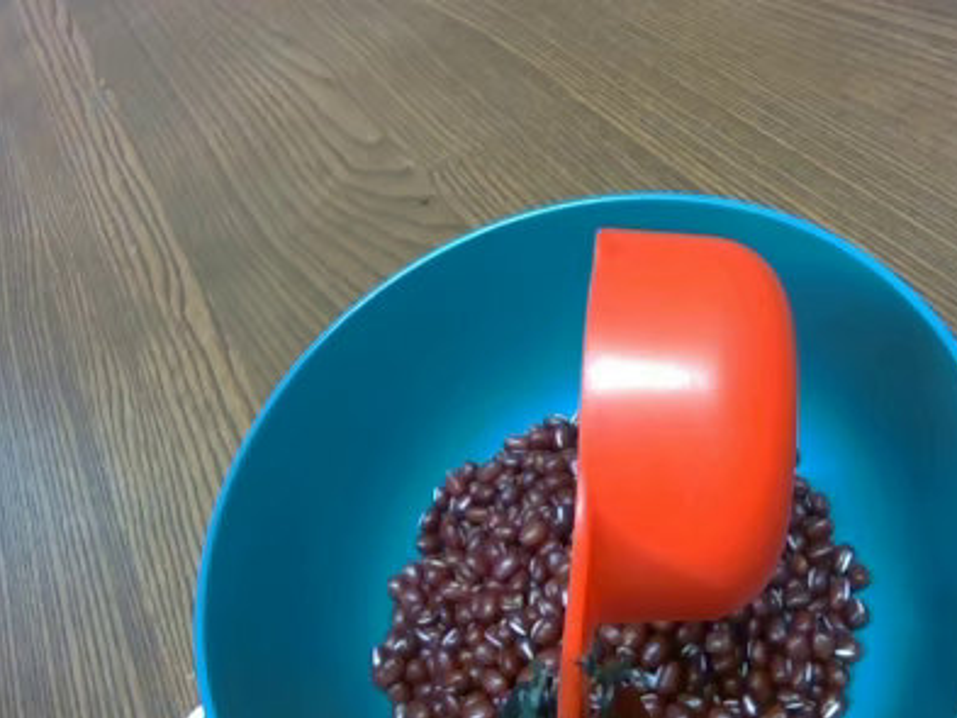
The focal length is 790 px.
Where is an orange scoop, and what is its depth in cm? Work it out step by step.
Position in the image: (690, 339)
Edges: (578, 487), (787, 502)
Apparent span = sqrt((787 - 578)^2 + (502 - 487)^2) = 210 px
Real span ≈ 2.8 cm
Depth = focal length * real span / apparent span = 790 * 2.8 / 210 = 10.5 cm
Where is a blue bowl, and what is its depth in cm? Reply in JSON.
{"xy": [441, 366], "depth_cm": 22.3}
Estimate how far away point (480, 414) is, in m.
0.237
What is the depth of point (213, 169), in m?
0.449
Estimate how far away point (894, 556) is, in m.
0.187
